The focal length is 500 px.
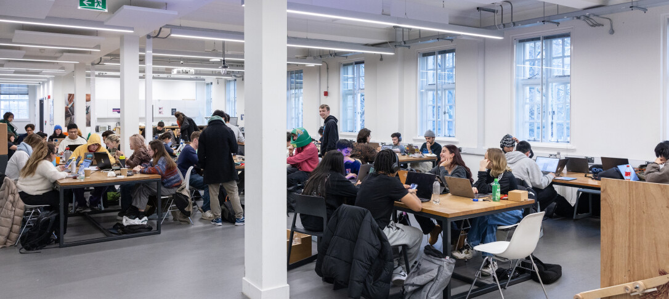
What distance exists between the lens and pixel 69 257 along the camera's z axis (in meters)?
4.99

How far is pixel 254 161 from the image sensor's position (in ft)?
12.5

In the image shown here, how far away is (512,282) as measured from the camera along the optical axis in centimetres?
412

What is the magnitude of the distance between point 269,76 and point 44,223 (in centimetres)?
334

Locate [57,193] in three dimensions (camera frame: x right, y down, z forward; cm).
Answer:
(-312, 49, 558)

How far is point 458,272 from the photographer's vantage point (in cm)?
450

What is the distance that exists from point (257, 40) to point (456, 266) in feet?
9.05

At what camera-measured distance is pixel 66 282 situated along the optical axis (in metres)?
4.22

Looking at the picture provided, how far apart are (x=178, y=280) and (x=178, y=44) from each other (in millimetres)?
8656

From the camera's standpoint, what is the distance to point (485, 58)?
32.5 ft

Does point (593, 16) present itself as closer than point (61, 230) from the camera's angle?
No

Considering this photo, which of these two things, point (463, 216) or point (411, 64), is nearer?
point (463, 216)

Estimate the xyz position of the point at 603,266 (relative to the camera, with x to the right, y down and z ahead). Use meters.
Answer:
(1.24, 0.54, 2.28)

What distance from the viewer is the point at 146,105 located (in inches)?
374

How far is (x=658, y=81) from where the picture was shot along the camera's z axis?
727 cm

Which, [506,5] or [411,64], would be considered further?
[411,64]

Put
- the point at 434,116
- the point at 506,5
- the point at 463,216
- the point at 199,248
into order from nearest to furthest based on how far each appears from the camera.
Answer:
the point at 463,216 → the point at 199,248 → the point at 506,5 → the point at 434,116

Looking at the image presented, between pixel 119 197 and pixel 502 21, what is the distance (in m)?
7.42

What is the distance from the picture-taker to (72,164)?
6168 mm

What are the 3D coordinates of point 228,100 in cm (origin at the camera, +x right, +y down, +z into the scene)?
(-452, -211, 2119)

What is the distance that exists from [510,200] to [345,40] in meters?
8.52

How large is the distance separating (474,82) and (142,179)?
689cm

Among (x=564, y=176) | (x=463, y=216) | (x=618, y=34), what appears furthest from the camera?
(x=618, y=34)
